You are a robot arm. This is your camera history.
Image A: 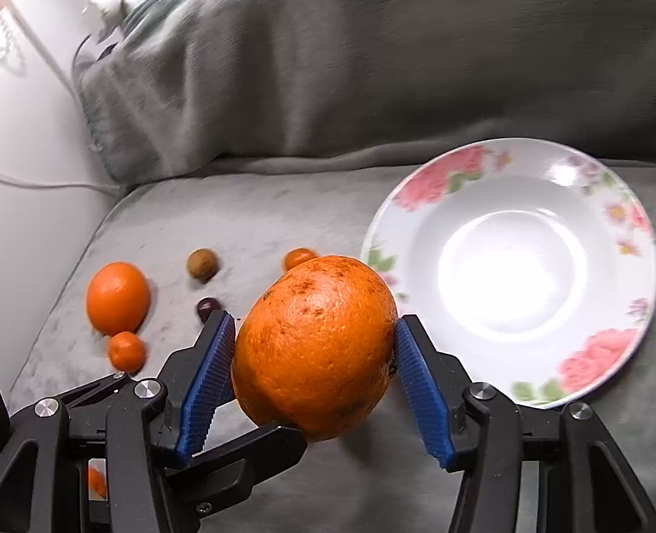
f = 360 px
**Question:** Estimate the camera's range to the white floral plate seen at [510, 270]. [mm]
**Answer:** 198 millimeters.

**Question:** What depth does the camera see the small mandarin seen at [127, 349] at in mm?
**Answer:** 269 millimeters.

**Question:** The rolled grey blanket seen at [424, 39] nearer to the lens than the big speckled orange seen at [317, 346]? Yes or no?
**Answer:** No.

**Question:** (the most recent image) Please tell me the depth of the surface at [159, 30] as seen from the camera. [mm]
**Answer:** 250 millimeters.

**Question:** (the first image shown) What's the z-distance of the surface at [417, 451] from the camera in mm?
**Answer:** 165 millimeters.

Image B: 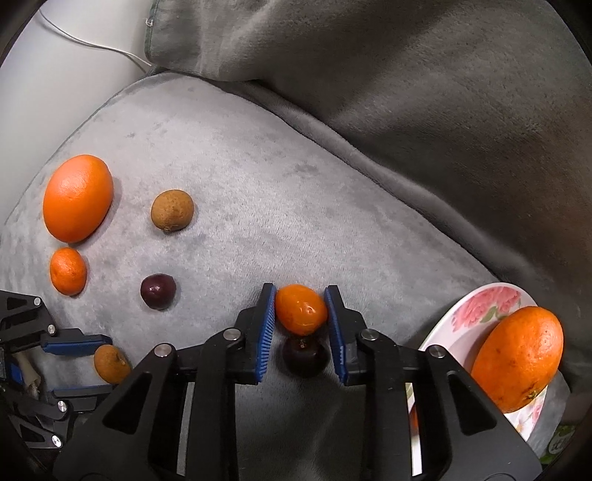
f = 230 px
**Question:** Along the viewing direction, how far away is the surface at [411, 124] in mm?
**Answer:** 122 millimeters.

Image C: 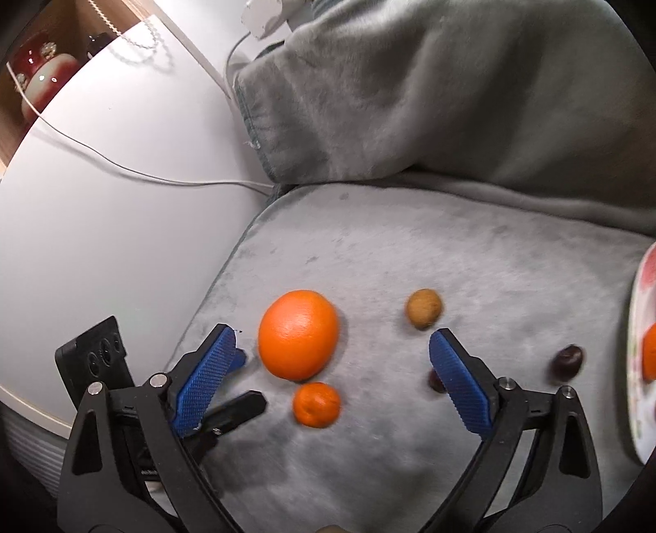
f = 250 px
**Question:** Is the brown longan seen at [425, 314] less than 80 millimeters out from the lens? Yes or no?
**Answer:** No.

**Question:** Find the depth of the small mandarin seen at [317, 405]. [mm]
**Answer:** 157 millimeters.

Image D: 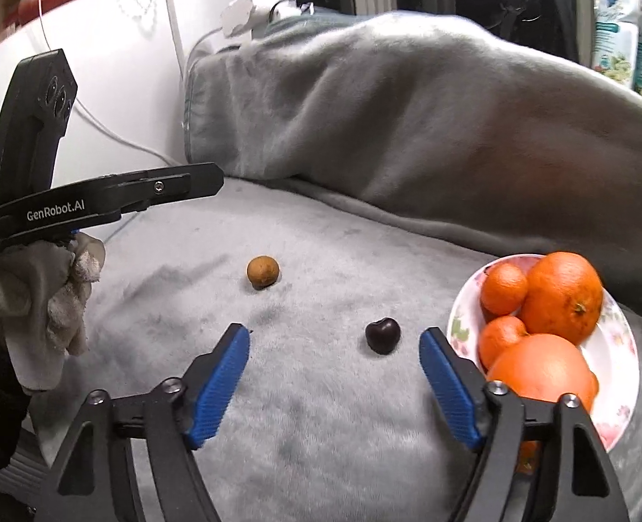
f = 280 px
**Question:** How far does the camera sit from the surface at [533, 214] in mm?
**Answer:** 198 millimeters.

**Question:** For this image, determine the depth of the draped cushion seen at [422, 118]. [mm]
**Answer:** 211 millimeters.

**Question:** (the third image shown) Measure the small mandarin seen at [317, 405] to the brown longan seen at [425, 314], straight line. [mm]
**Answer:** 99 millimeters.

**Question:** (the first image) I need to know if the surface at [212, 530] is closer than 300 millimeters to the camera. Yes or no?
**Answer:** Yes.

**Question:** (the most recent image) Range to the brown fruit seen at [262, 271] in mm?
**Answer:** 238 millimeters.

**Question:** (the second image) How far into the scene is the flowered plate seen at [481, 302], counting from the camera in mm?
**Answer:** 99 millimeters.

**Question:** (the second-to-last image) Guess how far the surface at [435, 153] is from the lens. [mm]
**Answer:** 209 millimeters.

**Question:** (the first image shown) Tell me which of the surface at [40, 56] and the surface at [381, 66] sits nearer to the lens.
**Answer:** The surface at [381, 66].

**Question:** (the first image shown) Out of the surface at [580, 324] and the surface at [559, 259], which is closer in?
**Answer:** The surface at [580, 324].

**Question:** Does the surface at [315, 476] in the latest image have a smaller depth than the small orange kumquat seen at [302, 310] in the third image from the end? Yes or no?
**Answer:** No.

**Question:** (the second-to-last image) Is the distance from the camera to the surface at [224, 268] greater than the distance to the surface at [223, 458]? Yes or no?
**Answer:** Yes.

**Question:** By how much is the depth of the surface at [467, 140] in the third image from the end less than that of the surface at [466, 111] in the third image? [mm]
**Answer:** 51 millimeters.

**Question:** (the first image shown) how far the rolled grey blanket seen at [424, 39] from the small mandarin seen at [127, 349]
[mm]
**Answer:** 334 millimeters.

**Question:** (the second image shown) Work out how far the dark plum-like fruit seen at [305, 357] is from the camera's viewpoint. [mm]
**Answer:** 96 millimeters.

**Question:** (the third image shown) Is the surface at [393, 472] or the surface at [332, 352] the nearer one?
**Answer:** The surface at [393, 472].

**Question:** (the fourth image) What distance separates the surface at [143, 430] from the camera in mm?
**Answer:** 57 millimeters.

